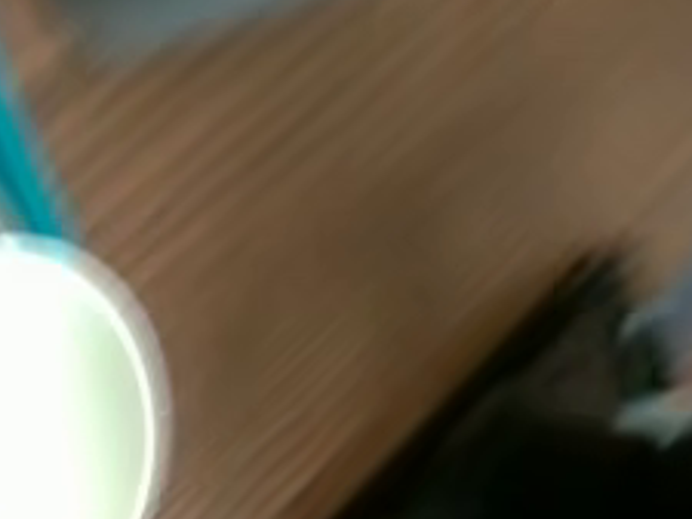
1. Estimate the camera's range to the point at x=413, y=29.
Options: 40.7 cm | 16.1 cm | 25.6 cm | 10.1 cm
40.7 cm
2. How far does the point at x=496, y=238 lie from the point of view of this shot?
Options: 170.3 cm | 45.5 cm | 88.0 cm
45.5 cm
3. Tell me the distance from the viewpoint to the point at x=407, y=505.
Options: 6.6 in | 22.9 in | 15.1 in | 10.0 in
15.1 in
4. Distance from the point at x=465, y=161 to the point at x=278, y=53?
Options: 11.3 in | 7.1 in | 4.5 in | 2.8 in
4.5 in
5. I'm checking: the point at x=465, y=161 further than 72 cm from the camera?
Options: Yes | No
No
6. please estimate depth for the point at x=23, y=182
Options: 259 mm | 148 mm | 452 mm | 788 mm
259 mm
